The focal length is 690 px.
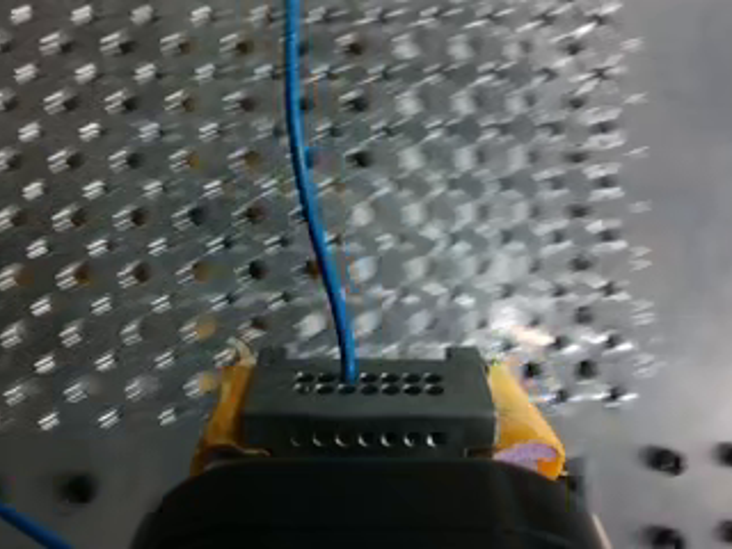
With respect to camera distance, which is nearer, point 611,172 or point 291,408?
point 291,408

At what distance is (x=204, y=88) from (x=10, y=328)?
0.346 feet

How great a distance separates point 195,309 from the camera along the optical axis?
240 millimetres

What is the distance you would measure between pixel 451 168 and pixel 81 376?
0.489 feet

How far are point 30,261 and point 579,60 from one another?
20.7cm

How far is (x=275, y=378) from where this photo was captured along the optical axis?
0.119m

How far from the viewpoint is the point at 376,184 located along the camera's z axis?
247mm

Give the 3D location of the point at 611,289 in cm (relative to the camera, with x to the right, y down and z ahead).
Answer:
(9.1, 0.6, 25.6)

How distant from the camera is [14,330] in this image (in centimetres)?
23.3

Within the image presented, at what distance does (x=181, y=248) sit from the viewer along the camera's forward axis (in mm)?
240

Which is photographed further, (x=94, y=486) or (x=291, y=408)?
(x=94, y=486)

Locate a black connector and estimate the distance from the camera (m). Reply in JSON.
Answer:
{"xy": [367, 415], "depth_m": 0.108}

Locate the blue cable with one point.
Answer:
[312,195]

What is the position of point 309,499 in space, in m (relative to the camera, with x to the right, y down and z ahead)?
(-0.006, 0.025, 0.077)

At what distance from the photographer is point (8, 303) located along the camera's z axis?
0.233 meters

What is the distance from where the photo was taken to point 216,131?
0.793 ft

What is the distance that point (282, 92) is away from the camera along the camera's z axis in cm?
24.4

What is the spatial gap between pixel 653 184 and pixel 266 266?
0.146 m

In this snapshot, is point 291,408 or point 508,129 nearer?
point 291,408
